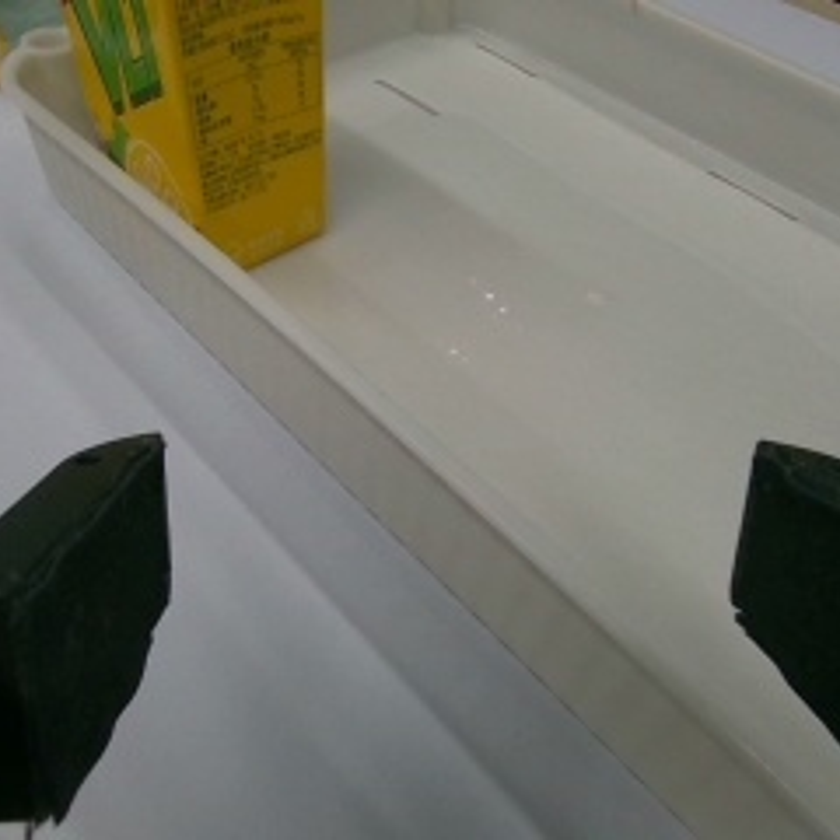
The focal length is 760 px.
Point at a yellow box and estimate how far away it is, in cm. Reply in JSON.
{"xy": [201, 68], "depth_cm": 17.2}
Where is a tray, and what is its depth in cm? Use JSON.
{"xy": [621, 285], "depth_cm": 22.7}
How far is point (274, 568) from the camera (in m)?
0.162
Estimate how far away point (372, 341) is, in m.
0.207
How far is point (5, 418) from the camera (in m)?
0.183
